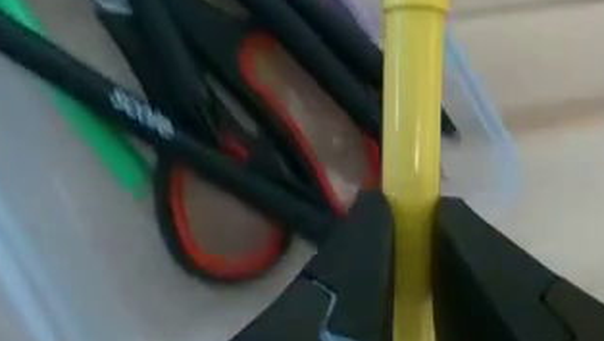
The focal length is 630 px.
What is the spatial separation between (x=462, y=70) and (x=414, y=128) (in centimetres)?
12.4

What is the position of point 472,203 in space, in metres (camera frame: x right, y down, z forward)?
(0.058, 0.011, 0.210)

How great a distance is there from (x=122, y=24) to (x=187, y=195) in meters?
0.054

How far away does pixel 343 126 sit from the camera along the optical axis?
0.200 meters

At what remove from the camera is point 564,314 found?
0.211ft

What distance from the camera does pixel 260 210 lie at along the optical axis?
0.182 m

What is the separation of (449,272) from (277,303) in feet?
0.081

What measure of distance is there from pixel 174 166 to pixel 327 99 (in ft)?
0.171

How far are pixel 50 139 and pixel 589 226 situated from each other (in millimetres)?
181

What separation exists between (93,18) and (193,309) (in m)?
0.092

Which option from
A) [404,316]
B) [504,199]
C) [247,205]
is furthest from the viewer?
[504,199]

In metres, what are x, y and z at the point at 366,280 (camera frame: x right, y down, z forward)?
(0.008, 0.013, 0.074)

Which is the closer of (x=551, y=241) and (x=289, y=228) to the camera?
(x=289, y=228)

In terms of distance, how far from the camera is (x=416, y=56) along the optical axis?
0.095 meters

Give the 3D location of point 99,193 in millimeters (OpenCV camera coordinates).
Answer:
(-59, 6, 191)

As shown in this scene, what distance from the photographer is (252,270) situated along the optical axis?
0.621 feet

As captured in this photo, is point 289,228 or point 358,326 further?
point 289,228

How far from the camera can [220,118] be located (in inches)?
7.27

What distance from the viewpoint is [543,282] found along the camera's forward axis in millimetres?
72

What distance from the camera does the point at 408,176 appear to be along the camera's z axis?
97mm

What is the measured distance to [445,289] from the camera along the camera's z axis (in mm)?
82

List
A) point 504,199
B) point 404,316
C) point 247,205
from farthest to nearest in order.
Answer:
point 504,199 > point 247,205 > point 404,316

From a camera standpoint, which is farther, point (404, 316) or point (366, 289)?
point (404, 316)
